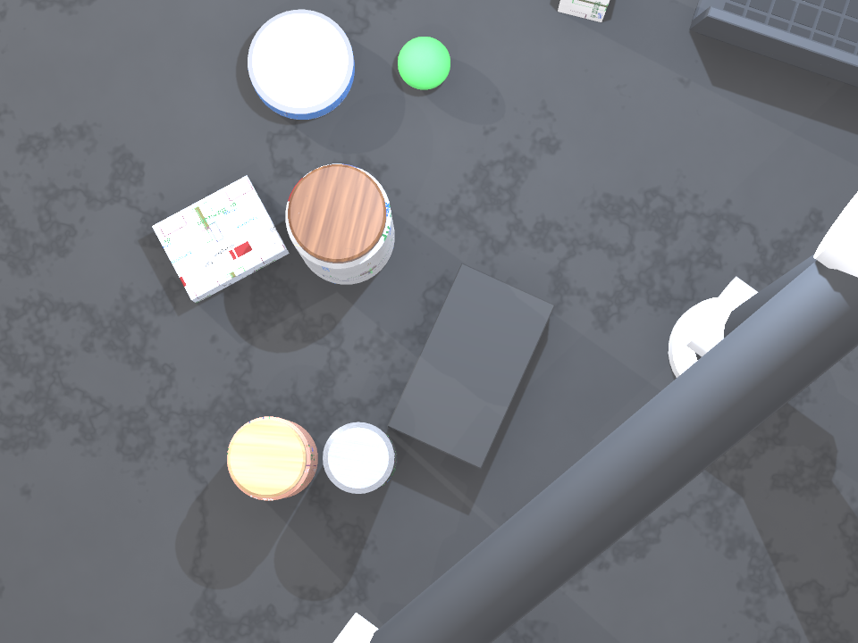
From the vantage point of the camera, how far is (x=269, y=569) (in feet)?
5.12

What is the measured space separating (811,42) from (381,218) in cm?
33.5

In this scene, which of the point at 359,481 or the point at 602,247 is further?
the point at 602,247

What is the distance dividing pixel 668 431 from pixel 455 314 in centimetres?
47.9

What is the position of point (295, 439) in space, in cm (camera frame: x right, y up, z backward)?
(-10.0, -8.8, -145.3)

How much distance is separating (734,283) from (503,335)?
19.8 cm

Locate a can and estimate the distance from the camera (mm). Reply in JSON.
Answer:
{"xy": [359, 458], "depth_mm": 1434}

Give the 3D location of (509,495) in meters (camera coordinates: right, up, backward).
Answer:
(0.065, -0.140, -1.565)

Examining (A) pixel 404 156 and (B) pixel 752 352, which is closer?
(B) pixel 752 352

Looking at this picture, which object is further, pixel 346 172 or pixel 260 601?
pixel 260 601

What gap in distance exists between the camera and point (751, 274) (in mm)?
1578

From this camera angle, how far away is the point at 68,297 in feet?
5.18

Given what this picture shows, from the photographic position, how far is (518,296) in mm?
1511

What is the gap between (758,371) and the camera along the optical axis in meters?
1.02

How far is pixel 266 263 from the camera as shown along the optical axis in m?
1.57

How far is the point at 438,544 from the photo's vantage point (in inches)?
61.52

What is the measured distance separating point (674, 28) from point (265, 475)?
500 millimetres

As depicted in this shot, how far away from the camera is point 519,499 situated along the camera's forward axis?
61.62 inches
